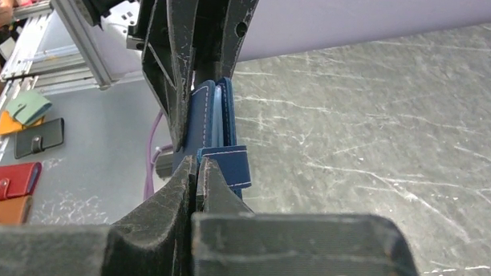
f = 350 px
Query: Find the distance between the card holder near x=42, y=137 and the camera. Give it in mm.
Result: 743
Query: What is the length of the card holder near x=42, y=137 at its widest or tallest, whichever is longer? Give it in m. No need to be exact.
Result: 0.11
